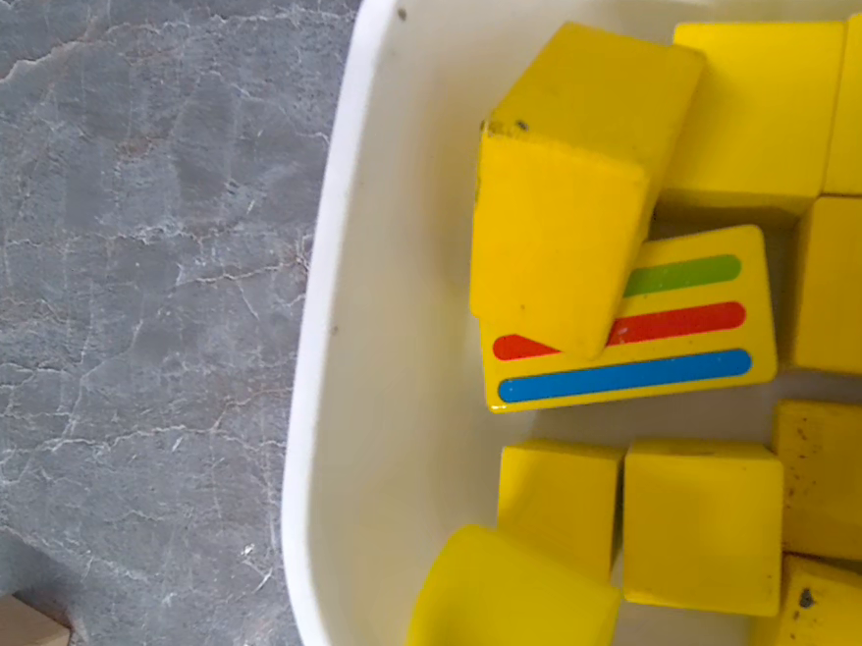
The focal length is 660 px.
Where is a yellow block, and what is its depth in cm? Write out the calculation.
Position in the image: (587, 121)
Opposite edges: (480, 151), (651, 211)
Size in the image = sqrt((651 - 480)**2 + (211 - 151)**2) = 181 px
True size ~ 3.0 cm
Distance from the camera = focal length * true size / size in the image = 660 * 3.0 / 181 = 10.9 cm
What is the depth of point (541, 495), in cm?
13.7
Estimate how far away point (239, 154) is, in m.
0.198
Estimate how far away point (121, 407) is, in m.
0.211
